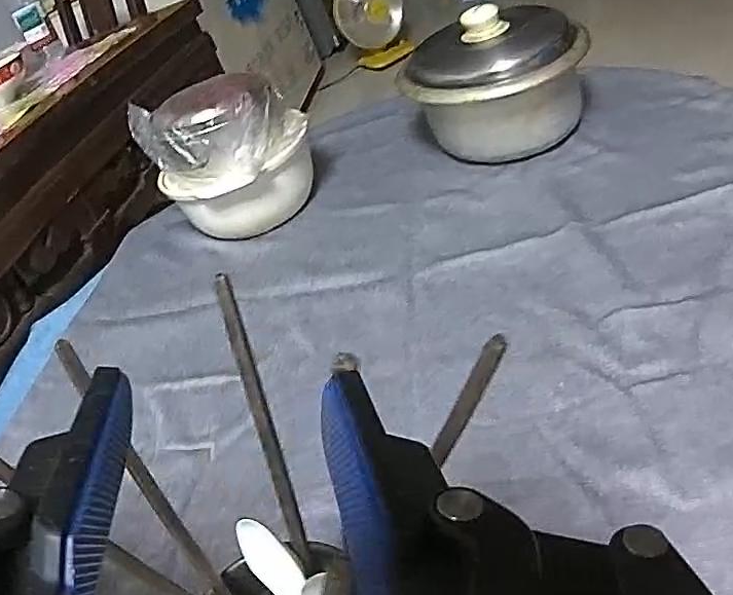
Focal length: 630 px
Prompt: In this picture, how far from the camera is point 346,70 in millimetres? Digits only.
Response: 2730

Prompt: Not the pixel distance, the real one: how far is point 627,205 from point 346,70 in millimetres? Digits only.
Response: 2414

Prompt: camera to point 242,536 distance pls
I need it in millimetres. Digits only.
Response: 256

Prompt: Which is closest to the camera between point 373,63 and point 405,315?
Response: point 405,315

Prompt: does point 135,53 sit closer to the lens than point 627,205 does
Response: no

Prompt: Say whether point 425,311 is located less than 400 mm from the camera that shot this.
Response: no

